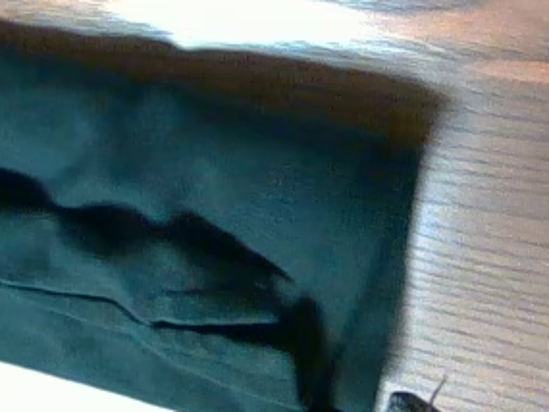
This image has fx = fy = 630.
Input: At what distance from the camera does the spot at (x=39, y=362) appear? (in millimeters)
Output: 253 mm.
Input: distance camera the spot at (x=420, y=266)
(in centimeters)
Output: 20 cm.
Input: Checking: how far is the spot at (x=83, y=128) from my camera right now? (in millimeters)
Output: 186 mm.
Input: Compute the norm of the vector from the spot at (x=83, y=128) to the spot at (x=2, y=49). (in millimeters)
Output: 43 mm.
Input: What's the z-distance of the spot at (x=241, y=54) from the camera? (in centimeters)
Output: 18 cm.
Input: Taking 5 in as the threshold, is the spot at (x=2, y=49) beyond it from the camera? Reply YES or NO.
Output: YES.
